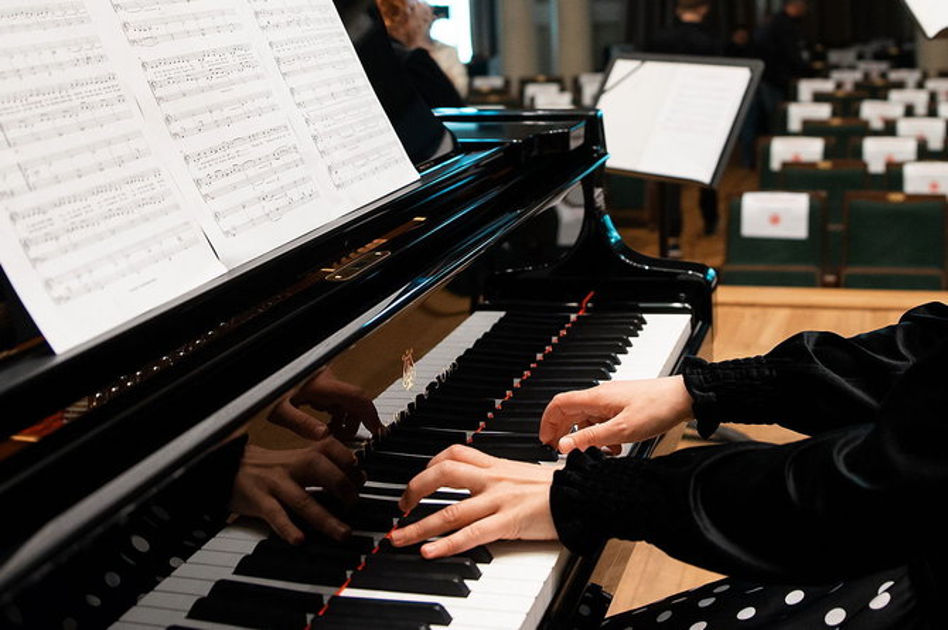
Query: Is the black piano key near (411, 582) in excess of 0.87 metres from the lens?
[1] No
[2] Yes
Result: 2
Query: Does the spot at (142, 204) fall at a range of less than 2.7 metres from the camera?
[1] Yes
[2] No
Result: 1
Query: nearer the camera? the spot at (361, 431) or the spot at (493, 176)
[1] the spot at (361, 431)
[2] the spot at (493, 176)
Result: 1
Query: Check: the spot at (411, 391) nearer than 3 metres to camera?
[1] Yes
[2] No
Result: 1
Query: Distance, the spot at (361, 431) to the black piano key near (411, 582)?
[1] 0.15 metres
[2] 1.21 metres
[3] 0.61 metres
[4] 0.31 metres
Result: 1
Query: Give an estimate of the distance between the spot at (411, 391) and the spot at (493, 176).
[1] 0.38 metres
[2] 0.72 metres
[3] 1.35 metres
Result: 1
